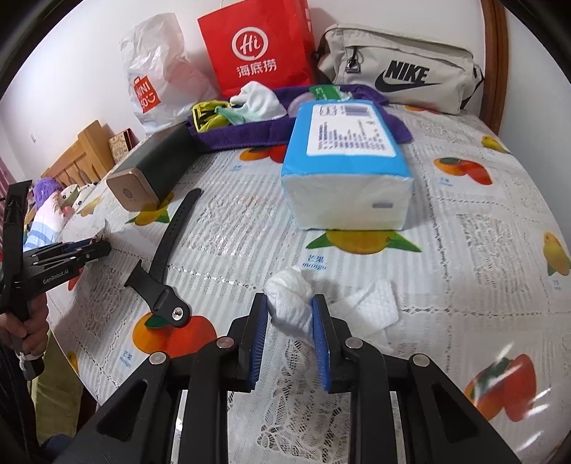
| point-to-point distance pixel <409, 183>–pixel <380, 140> (m) | 0.046 |
| depth reading for pixel <327, 273> (m) | 0.150 |
| camera-nearest of pixel <256, 291> and pixel <253, 118> | pixel <256, 291> |
| est. distance pixel <256, 291> to pixel <253, 118> (m) | 0.296 |
| range to pixel <358, 359> (m) | 0.062 |
| pixel <409, 183> depth beyond pixel <324, 417> (m) | 0.039 |
